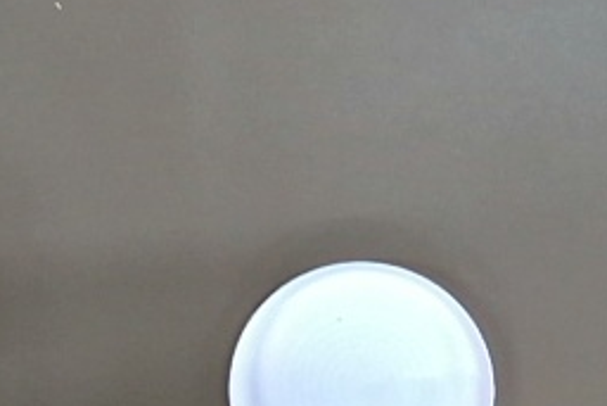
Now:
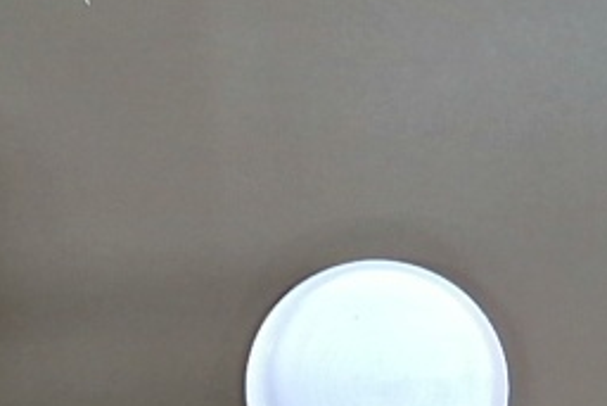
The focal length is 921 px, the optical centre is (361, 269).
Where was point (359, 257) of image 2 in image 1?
[340, 259]
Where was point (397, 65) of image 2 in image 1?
[374, 63]
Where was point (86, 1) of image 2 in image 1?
[57, 5]
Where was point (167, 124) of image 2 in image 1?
[143, 129]
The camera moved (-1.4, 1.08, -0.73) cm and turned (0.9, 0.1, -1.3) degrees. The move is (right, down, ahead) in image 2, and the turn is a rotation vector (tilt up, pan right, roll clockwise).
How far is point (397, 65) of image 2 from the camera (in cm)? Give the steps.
Match in image 1: (374, 63)
Lens distortion: small
Corrected for the turn = (374, 63) rotated by (-0.9, -0.1, 1.3) degrees = (377, 78)
Parallax in x = 377 - 397 = -20 px
Pixels from centre = 377 - 361 = 16 px
Depth = (focal length * move right - pixels from centre * move ahead) / parallax = (921 * (-1.4) - 16 * (-0.73)) / (-20) = (-1289.4 - (-11.68)) / (-20) = -1277.72 / (-20) = 63.9 cm
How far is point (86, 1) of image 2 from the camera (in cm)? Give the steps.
Match in image 1: (57, 5)
Lens distortion: small
Corrected for the turn = (57, 5) rotated by (-0.9, -0.1, 1.3) degrees = (62, 14)
Parallax in x = 62 - 86 = -24 px
Pixels from centre = 62 - 361 = -299 px
Depth = (focal length * move right - pixels from centre * move ahead) / parallax = (921 * (-1.4) - (-299) * (-0.73)) / (-24) = (-1289.4 - 218.27) / (-24) = -1507.67 / (-24) = 62.8 cm
